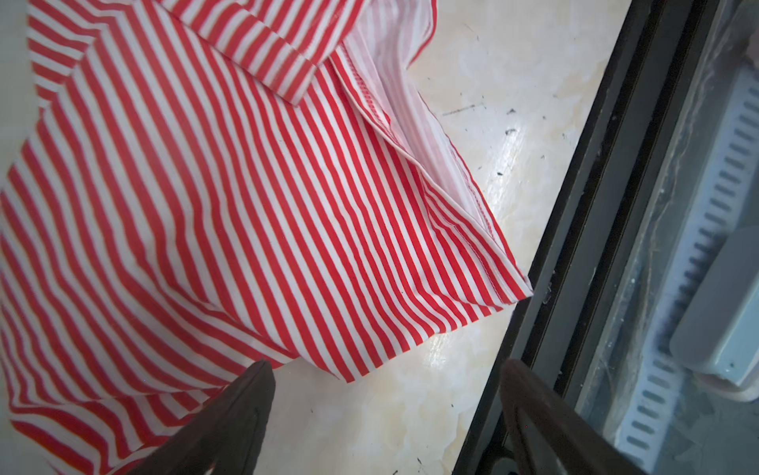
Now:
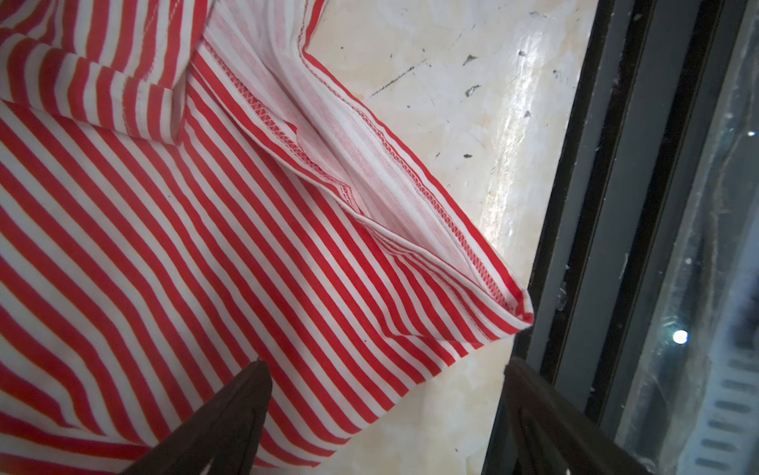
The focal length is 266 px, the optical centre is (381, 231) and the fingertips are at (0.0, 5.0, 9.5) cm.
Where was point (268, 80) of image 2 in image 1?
[378, 82]
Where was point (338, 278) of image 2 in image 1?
[389, 239]
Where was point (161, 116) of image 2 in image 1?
[303, 81]
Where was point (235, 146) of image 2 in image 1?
[340, 120]
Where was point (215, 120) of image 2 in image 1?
[331, 98]
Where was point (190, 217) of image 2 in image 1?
[290, 160]
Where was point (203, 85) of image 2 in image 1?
[331, 72]
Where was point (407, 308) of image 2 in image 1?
[440, 272]
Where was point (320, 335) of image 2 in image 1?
[373, 279]
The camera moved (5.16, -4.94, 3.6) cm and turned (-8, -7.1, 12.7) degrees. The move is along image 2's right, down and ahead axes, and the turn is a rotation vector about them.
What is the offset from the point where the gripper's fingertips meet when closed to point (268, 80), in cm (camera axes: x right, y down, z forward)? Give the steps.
In image 1: (378, 82)
Lens distortion: small
Without the rotation = (378, 82) rotated by (8, 7.1, -12.7) degrees = (372, 30)
Disparity in x = 372 − 268 = 104 px
Pixels from centre = 372 − 381 = -9 px
Depth = (focal length × move right − pixels from centre × move ahead) ÷ disparity = (266 × 5.16 − (-9) × 3.6) ÷ 104 = (1372.56 − (-32.4)) ÷ 104 = 1404.96 ÷ 104 = 13.5 cm
Right of the camera ≈ -5.8 cm
Down from the camera ≈ -7.2 cm
Offset = (right, down, depth) − fingertips = (-5.8, -7.2, 13.5) − (0.0, 5.0, 9.5) = (-5.8, -12.2, 4.0) cm
Is that point where the fingertips would close? no
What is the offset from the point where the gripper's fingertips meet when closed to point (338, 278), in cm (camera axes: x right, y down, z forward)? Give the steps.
In image 1: (389, 239)
Lens distortion: small
Without the rotation = (389, 239) rotated by (8, 7.1, -12.7) degrees = (420, 196)
Disparity in x = 420 − 338 = 82 px
Pixels from centre = 420 − 381 = 39 px
Depth = (focal length × move right − pixels from centre × move ahead) ÷ disparity = (266 × 5.16 − 39 × 3.6) ÷ 82 = (1372.56 − 140.4) ÷ 82 = 1232.16 ÷ 82 = 15.0 cm
Right of the camera ≈ -2.4 cm
Down from the camera ≈ 2.5 cm
Offset = (right, down, depth) − fingertips = (-2.4, 2.5, 15.0) − (0.0, 5.0, 9.5) = (-2.4, -2.5, 5.5) cm
Is that point where the fingertips would close? no
